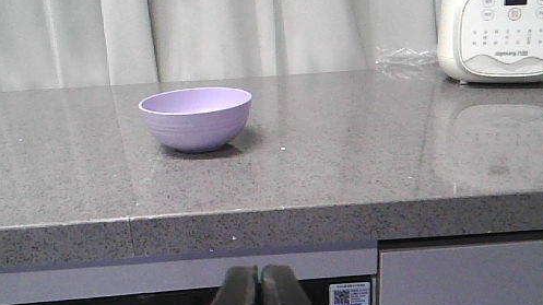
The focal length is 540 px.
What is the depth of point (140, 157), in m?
0.633
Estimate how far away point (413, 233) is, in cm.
49.2
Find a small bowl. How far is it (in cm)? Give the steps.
Position in the image: (191, 119)
Edges: (146, 120), (246, 120)
Apparent size = 246 - 146 = 100 px
Physical size ≈ 11.2 cm
Distance from the camera = focal length · physical size / apparent size = 540 · 11.2 / 100 = 60.5 cm
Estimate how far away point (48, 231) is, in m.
0.477
